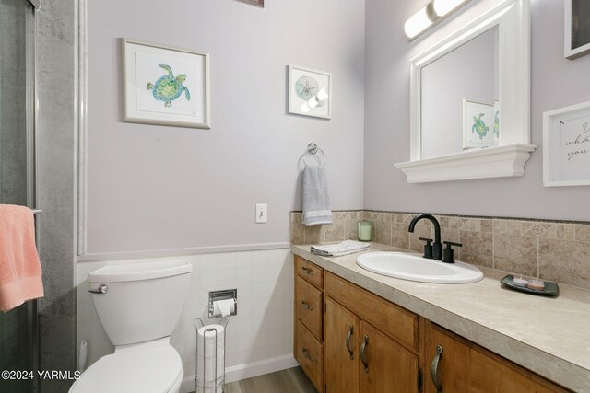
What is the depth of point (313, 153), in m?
1.810
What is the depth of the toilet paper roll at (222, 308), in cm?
155.5
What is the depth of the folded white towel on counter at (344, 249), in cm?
149.0
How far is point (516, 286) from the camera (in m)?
0.812
